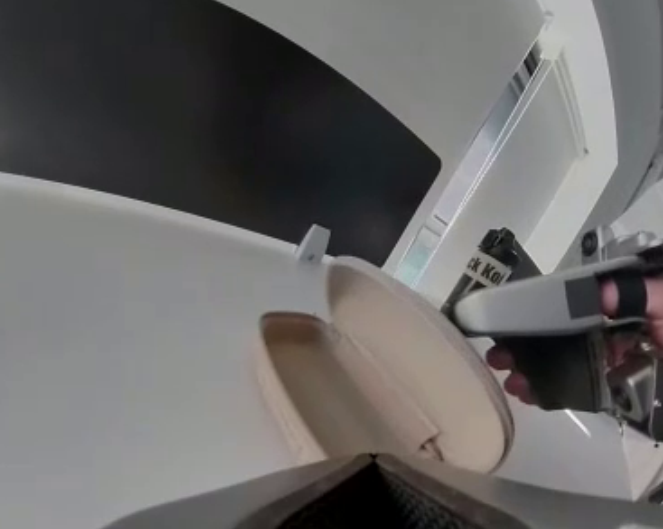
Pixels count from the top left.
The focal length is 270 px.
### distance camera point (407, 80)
57.7 centimetres

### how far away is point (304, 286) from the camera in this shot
35.8 centimetres

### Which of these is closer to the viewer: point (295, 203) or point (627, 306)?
point (627, 306)

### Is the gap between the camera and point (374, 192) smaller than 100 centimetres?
yes

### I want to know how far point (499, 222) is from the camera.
106.8 centimetres

